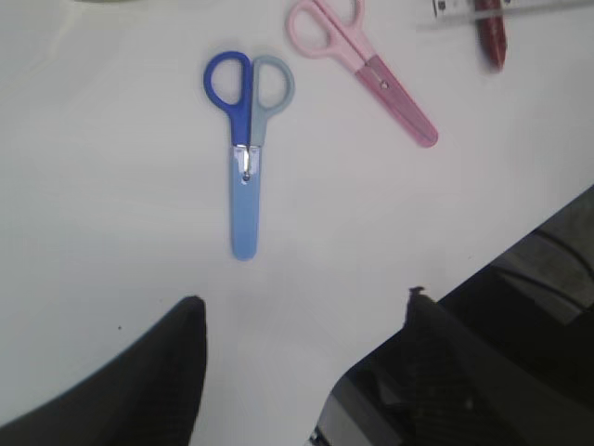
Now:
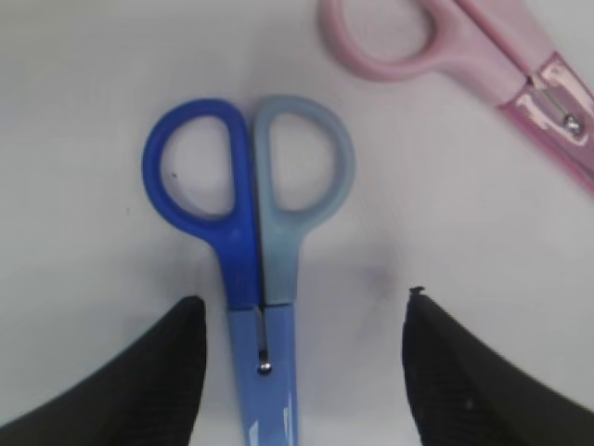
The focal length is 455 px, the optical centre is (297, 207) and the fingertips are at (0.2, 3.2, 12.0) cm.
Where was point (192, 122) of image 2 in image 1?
[226, 61]
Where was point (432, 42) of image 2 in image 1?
[328, 45]
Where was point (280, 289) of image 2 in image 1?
[257, 139]
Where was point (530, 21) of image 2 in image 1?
[365, 40]
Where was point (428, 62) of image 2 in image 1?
[326, 52]
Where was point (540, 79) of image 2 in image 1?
[370, 63]
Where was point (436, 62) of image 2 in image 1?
[329, 52]
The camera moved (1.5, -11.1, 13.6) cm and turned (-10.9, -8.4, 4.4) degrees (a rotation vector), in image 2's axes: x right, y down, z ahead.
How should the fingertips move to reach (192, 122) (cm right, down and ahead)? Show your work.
In image 1: (226, 61)
Lens distortion: small
Corrected for the turn = (226, 61) rotated by (10.9, 8.4, -4.4) degrees = (275, -35)
Parallax in y = -35 - 122 = -157 px
Pixels from centre = -35 - 207 = -242 px
Depth = (focal length · move down - pixels from centre · move ahead) / parallax = (455 · (-11.1) - (-242) · 13.6) / (-157) = (-5050.5 - (-3291.2)) / (-157) = -1759.3 / (-157) = 11.2 cm
Right of the camera = (x - centre x) · depth / focal length = (192 - 297) · 11.2 / 455 = -2.6 cm
Down from the camera = (y - centre y) · depth / focal length = (122 - 207) · 11.2 / 455 = -2.1 cm
From the fingertips = (right, down, depth) - fingertips = (-2.6, -2.1, 11.2) - (0.2, 3.2, 12.0) = (-2.8, -5.3, -0.8) cm
Between the fingers? no
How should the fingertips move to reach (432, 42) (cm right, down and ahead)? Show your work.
In image 1: (328, 45)
Lens distortion: small
Corrected for the turn = (328, 45) rotated by (10.9, 8.4, -4.4) degrees = (385, -71)
Parallax in y = -71 - 42 = -113 px
Pixels from centre = -71 - 207 = -278 px
Depth = (focal length · move down - pixels from centre · move ahead) / parallax = (455 · (-11.1) - (-278) · 13.6) / (-113) = (-5050.5 - (-3780.8)) / (-113) = -1269.7 / (-113) = 11.2 cm
Right of the camera = (x - centre x) · depth / focal length = (432 - 297) · 11.2 / 455 = 3.3 cm
Down from the camera = (y - centre y) · depth / focal length = (42 - 207) · 11.2 / 455 = -4.1 cm
From the fingertips = (right, down, depth) - fingertips = (3.3, -4.1, 11.2) - (0.2, 3.2, 12.0) = (3.1, -7.3, -0.8) cm
Between the fingers? no
